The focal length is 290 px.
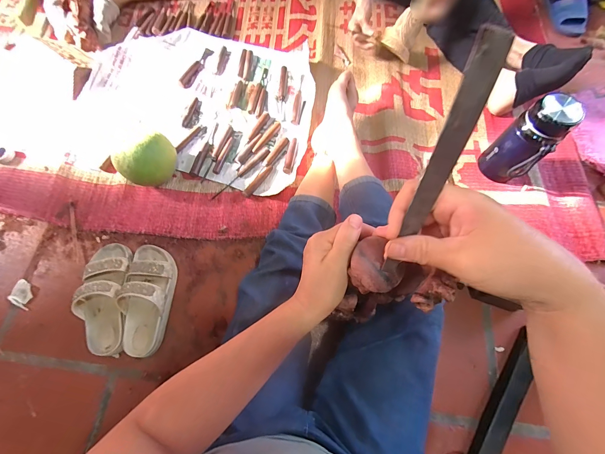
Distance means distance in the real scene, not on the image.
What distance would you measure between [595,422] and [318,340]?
46.3 centimetres

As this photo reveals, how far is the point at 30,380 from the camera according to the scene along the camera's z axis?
594 millimetres

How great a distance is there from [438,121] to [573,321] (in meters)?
0.740

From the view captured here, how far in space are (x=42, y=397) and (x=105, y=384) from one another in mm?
118

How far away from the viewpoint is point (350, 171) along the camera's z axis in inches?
23.91

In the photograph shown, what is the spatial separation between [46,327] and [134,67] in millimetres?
731

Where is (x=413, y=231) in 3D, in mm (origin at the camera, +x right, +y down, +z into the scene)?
(86, 3, 226)

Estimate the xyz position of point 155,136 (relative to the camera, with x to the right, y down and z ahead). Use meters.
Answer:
(-0.334, -0.205, 0.655)

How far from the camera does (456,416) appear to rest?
1.845 ft

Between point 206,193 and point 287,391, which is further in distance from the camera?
point 206,193

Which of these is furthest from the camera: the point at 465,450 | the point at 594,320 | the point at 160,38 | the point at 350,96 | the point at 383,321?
the point at 160,38

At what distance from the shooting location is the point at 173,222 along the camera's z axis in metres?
0.707

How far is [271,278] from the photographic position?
493mm

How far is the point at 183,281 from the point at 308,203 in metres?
0.334

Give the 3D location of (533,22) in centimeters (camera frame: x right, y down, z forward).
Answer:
(74.4, -65.6, 93.0)

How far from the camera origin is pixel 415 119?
809 mm

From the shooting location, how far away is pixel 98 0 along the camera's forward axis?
880 millimetres

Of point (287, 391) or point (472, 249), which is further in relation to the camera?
point (287, 391)

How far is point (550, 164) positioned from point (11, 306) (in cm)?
133.2

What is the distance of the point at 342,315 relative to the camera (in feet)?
1.244

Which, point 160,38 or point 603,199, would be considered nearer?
point 603,199

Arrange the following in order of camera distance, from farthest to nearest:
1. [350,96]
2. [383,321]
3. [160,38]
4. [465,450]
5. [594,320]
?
[160,38], [350,96], [465,450], [383,321], [594,320]

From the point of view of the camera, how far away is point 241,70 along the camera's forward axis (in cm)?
85.8
